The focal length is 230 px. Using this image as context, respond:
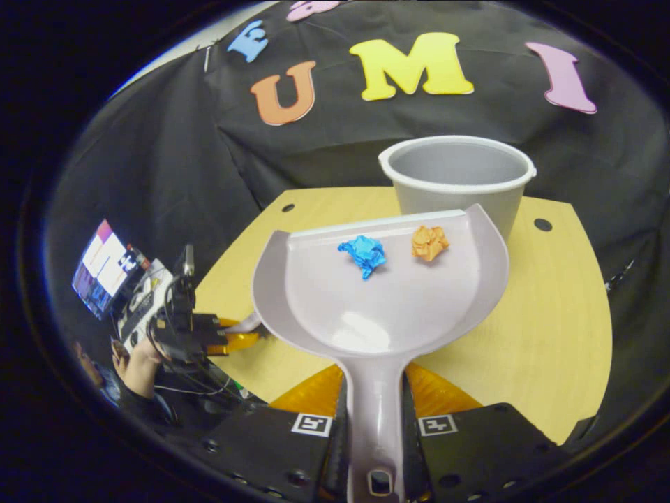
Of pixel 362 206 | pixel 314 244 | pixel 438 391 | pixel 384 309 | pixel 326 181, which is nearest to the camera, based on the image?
pixel 438 391

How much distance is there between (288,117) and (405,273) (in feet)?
2.70

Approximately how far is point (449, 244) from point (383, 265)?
0.06 metres

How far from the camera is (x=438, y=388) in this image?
0.273 ft

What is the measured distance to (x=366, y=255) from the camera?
0.581 feet

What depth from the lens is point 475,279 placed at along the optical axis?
144mm

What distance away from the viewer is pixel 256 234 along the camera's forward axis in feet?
2.42

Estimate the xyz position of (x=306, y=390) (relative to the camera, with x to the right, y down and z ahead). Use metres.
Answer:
(-0.019, 0.079, 0.093)

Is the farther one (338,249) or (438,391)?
(338,249)

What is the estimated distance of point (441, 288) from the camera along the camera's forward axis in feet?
0.49

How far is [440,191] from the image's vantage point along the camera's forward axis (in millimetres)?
226

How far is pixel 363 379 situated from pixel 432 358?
0.25m

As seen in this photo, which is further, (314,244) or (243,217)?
(243,217)

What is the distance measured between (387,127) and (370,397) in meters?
0.73

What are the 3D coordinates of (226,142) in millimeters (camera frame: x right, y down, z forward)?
(-585, -615, 922)

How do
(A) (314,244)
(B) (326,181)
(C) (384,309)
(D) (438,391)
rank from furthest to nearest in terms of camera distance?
(B) (326,181), (A) (314,244), (C) (384,309), (D) (438,391)

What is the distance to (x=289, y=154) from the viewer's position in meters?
0.84

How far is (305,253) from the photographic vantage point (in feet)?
0.69

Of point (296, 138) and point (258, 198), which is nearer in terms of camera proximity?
point (296, 138)

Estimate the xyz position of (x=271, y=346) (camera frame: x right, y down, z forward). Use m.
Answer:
(-0.135, 0.211, 0.404)

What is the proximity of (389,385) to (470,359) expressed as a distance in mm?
260

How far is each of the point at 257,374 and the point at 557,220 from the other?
0.81 m

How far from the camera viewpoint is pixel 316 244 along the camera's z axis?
0.702ft
